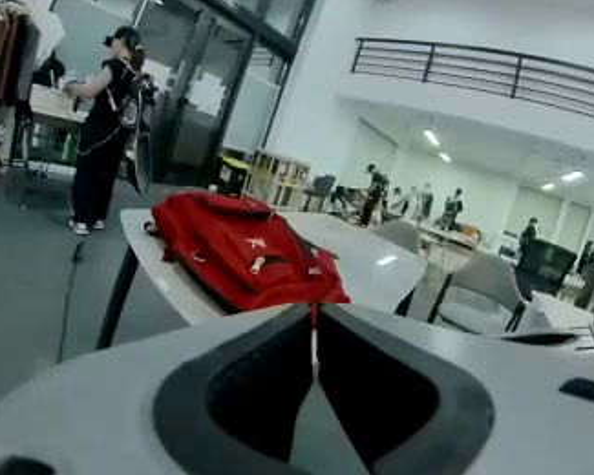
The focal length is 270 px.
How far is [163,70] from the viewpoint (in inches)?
107.66

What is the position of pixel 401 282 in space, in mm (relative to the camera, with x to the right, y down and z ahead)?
(345, 159, 909)

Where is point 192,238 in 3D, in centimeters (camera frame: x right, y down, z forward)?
(-23.0, 0.7, 60.4)

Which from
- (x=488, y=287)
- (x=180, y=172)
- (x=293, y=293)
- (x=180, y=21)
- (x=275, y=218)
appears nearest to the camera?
(x=293, y=293)

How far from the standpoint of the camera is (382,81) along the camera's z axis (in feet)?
14.01

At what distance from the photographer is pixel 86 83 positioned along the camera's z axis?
1.36 m

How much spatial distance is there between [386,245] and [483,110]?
3.73 metres

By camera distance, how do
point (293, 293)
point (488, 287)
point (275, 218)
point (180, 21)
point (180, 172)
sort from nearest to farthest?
point (293, 293) → point (275, 218) → point (488, 287) → point (180, 21) → point (180, 172)

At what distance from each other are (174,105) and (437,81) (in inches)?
163.17

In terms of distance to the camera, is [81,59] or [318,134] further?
[318,134]

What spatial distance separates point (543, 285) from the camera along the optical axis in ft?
6.80

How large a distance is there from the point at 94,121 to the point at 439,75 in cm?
482.0

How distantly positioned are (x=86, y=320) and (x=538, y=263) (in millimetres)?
3298

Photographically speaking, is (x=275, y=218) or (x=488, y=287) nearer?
(x=275, y=218)

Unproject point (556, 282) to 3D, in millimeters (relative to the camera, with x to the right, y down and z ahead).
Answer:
(2330, 544, 1999)

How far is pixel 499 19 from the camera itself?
9.783 feet

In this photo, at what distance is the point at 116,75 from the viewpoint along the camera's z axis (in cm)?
137.8

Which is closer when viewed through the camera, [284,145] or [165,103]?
[165,103]

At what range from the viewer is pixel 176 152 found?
11.212 feet

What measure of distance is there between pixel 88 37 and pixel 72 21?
244mm

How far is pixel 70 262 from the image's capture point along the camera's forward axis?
146.9cm

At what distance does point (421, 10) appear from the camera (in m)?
3.74

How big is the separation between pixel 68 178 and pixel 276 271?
3029 millimetres
